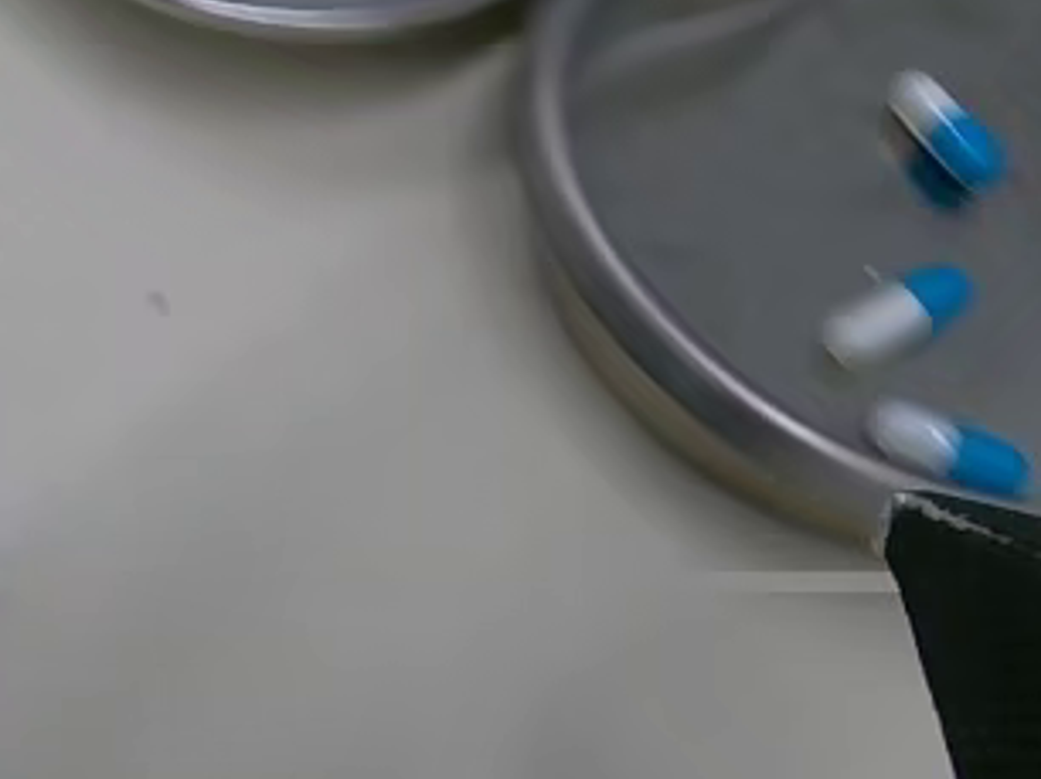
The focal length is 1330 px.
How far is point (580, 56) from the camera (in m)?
0.187
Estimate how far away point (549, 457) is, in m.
0.174
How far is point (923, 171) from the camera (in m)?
0.204
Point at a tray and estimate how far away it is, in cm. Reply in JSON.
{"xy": [722, 195], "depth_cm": 19.5}
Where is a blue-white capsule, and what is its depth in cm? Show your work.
Location: (920, 440)
Endpoints: (867, 420), (1030, 480)
Size in the image = √((1030 − 867)² + (480 − 420)²) = 174 px
Physical size ≈ 2.2 cm
Distance = focal length × physical size / size in the image = 1330 × 2.2 / 174 = 16.8 cm
